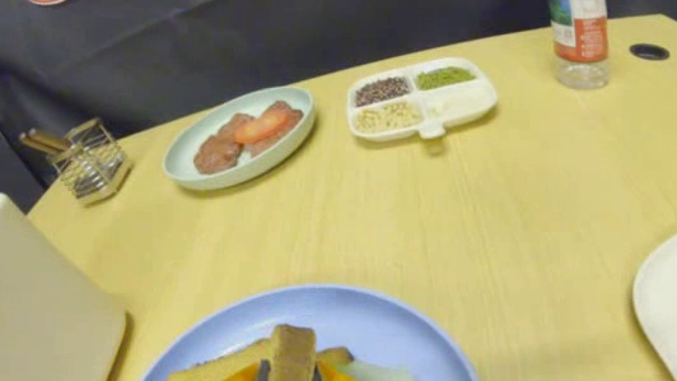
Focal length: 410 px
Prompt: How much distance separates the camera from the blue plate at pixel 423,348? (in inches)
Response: Approx. 7.8 in

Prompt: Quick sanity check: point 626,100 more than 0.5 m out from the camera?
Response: No

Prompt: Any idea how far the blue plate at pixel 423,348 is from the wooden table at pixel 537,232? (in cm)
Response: Approx. 13.1 cm

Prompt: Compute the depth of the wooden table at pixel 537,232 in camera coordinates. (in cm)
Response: Approx. 26.4 cm

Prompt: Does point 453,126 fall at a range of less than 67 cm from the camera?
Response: Yes

